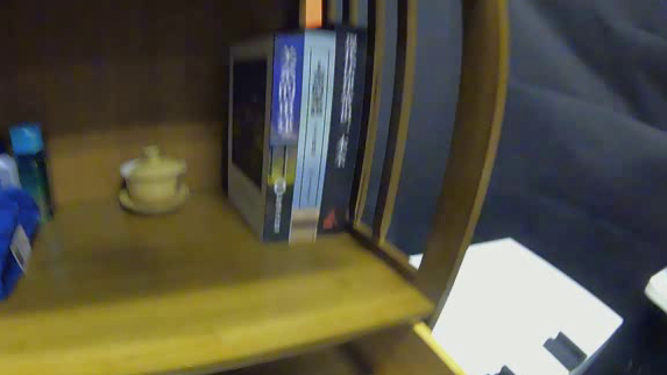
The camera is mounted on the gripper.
How far into the scene is the countertop at pixel [130, 319], counting from the camera?
(A) 6.7 in
(B) 4.6 in
(C) 9.6 in
Answer: C
Let me check the distance from the small lidded teacup at pixel [154, 181] to the countertop at pixel [130, 319].
(A) 9.2 in
(B) 14.7 in
(C) 23.3 in
Answer: A
Give the depth of the white table at pixel [518, 313] relative to the camera.
(A) 23.5 in
(B) 16.2 in
Answer: A
